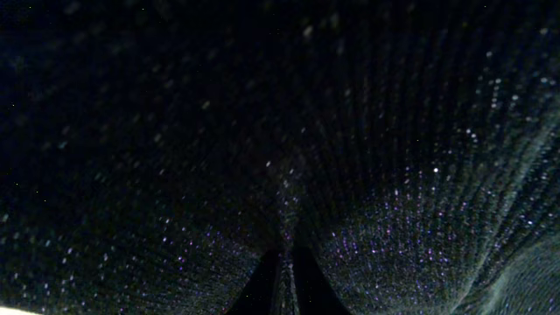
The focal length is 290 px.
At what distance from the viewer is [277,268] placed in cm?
7.8

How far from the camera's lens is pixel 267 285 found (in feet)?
0.214
